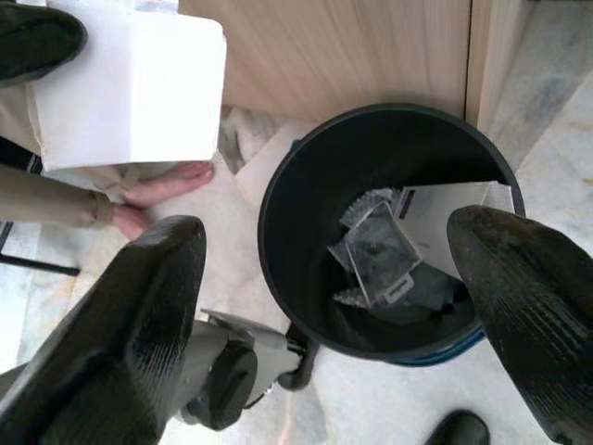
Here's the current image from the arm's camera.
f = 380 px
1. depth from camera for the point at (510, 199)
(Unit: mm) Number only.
386
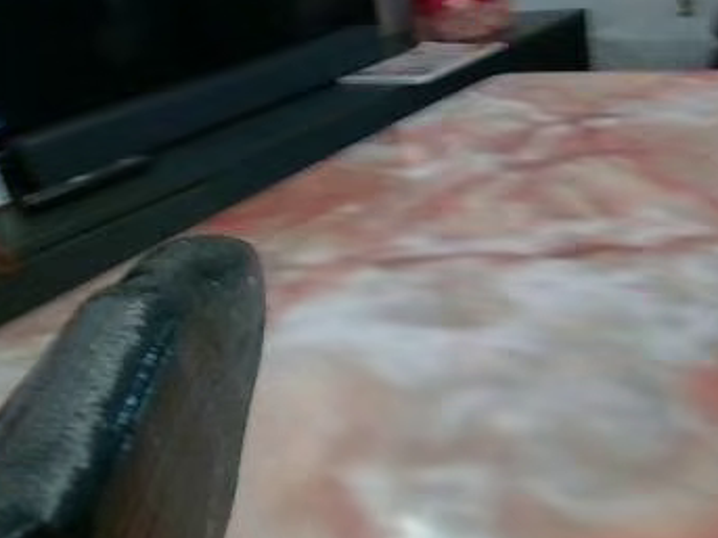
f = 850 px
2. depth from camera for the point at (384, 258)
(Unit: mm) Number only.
446
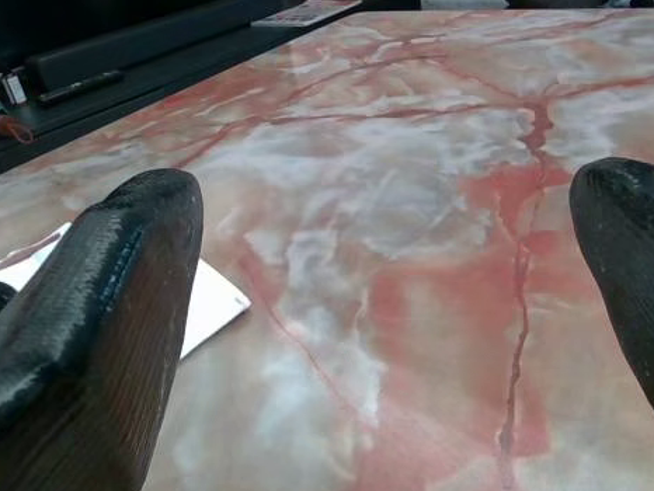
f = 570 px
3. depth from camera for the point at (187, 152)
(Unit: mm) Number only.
422
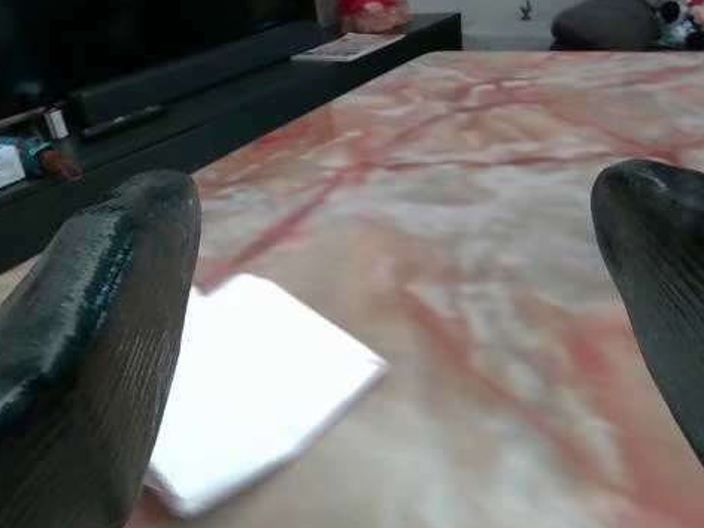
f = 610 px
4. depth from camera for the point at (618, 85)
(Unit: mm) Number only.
571
